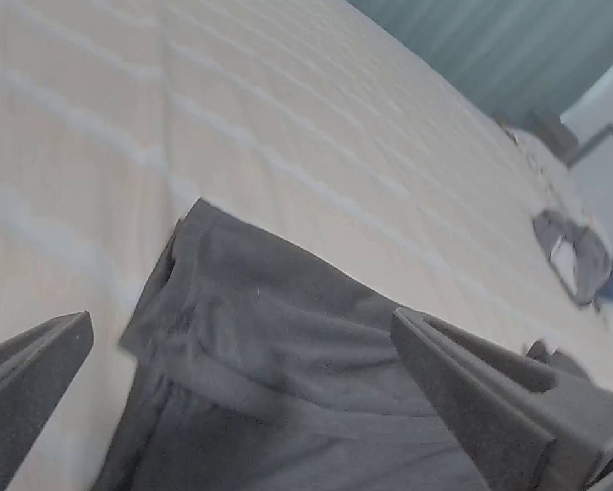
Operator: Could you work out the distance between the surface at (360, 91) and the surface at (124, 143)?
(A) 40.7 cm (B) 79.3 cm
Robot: A
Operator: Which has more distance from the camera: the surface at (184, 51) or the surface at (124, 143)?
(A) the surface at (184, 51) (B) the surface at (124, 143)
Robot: A
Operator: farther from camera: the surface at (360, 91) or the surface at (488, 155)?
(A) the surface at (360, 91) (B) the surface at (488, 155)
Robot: B
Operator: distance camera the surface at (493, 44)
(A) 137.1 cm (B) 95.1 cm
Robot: A
